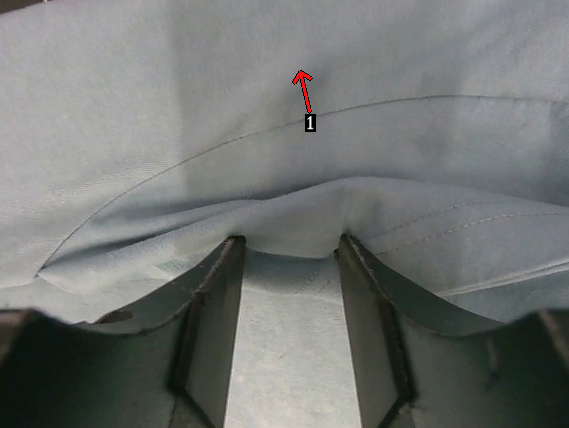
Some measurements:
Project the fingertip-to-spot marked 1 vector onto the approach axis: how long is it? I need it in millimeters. 38mm.
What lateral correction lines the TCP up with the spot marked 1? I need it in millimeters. 4mm right.
